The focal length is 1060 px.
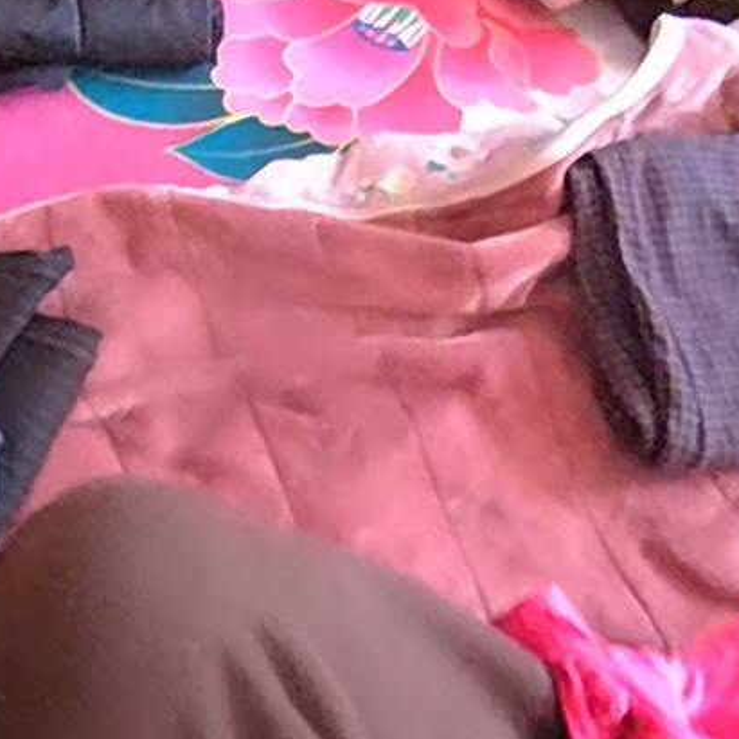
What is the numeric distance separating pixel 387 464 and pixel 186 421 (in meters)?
0.138

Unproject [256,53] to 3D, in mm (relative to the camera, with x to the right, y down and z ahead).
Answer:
(-101, -284, 924)

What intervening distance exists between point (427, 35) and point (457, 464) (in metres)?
0.439

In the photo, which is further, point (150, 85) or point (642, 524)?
point (150, 85)

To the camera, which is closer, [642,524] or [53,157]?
[642,524]

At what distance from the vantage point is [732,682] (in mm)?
606

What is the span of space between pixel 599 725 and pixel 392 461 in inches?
9.14

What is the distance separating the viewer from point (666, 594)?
28.31 inches

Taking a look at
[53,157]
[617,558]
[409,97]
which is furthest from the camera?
[409,97]

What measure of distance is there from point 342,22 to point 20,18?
295mm

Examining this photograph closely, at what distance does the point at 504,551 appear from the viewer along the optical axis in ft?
2.325

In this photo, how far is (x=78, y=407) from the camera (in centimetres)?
70.4

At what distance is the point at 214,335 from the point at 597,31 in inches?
19.40

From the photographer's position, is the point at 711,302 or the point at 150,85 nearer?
the point at 711,302

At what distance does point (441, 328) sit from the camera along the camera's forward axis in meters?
0.751

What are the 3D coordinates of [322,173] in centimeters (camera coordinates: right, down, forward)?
(-3.9, -16.0, 85.5)

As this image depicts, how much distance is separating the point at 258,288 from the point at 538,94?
1.172ft

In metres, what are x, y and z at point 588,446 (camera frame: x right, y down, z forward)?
(0.146, 0.050, 0.752)

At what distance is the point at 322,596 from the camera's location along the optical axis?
0.429 meters

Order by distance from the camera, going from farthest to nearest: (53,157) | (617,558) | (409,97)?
(409,97) > (53,157) > (617,558)

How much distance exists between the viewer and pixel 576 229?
0.767 metres

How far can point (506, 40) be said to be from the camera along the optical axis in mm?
972

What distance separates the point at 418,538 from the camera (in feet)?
2.290
